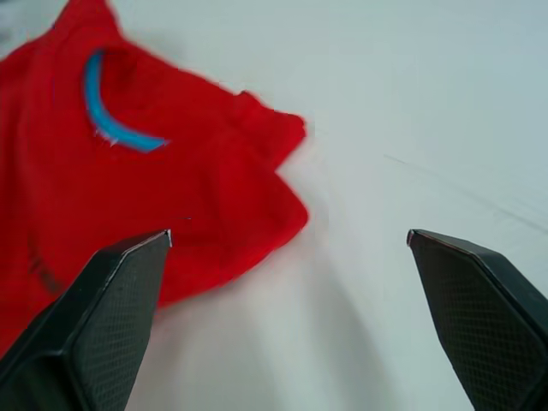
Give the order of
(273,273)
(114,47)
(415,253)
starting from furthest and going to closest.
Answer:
(114,47) > (273,273) > (415,253)

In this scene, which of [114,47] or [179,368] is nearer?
[179,368]

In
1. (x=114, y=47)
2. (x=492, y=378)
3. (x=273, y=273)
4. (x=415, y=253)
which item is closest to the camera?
(x=492, y=378)

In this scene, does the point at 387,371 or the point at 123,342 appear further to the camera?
the point at 387,371

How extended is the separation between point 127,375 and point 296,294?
8.8 centimetres

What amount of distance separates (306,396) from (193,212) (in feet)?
0.308

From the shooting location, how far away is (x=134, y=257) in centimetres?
7.5

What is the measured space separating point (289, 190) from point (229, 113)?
0.233 ft

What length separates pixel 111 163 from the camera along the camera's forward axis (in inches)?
7.32

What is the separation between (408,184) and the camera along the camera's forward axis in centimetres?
17.5

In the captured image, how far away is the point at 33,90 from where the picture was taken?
0.188 meters

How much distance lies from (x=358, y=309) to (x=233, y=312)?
0.053 m

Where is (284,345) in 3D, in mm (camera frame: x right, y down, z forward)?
(5, 58, 136)

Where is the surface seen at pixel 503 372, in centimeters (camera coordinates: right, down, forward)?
(4.4, 3.2, 6.2)

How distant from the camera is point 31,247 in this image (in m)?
0.154

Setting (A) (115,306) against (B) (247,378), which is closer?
(A) (115,306)

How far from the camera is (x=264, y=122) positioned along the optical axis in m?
0.199

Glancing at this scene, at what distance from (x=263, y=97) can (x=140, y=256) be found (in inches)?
6.79

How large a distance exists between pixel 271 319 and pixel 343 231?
5.4 cm

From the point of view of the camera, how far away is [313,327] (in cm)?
13.9

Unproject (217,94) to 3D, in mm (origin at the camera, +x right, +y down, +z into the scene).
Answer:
(-35, -68, 209)

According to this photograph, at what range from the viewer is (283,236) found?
154 mm

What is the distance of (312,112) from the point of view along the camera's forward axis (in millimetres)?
213
